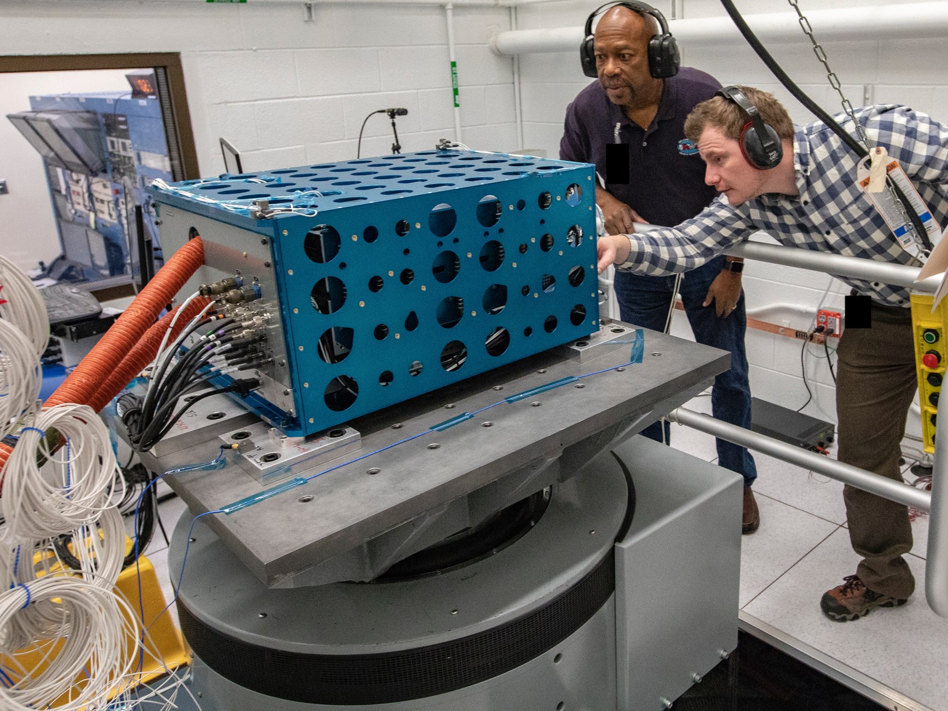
Do you think the aluminum mounting plate or the man wearing headphones at (877,354) is closer to the camera?
a. the man wearing headphones
b. the aluminum mounting plate
b

Give the 3D distance separating the aluminum mounting plate at (444,452) and the man wearing headphones at (877,354).
a. 2.59m
b. 1.01m
c. 1.62m
d. 0.63m
c

